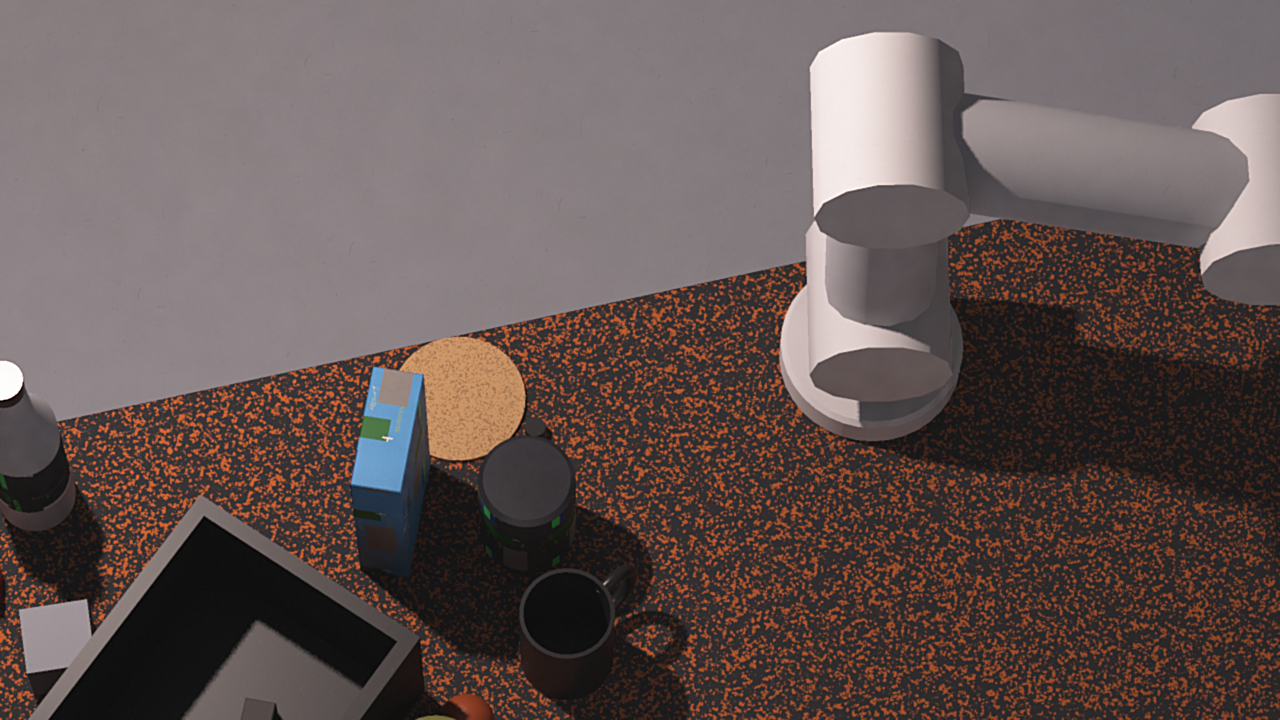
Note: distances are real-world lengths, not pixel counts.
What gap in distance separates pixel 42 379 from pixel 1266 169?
5.498 feet

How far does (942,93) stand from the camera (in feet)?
10.006

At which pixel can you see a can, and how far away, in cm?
(527, 504), 327.4 cm

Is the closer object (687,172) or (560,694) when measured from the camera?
(560,694)

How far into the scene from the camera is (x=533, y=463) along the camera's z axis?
3.287 meters

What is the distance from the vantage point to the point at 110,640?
126.79 inches

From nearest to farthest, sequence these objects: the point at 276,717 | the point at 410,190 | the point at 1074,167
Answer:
1. the point at 1074,167
2. the point at 276,717
3. the point at 410,190

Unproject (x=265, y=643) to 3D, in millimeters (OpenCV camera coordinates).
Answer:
(-286, 217, 3341)

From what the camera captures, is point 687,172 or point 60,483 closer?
point 60,483

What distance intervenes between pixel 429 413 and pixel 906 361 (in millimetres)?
386

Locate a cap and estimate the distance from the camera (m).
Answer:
(535, 427), 3.404 m

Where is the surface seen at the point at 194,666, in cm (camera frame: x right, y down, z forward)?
(-33.9, 23.4, 333.2)

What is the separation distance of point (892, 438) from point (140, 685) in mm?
612

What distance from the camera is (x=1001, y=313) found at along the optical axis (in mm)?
3461

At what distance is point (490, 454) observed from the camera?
10.795 feet

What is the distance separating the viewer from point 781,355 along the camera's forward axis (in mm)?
3417

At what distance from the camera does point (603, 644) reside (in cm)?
325.1

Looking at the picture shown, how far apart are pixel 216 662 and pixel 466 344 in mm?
324

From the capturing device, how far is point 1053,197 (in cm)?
307.1
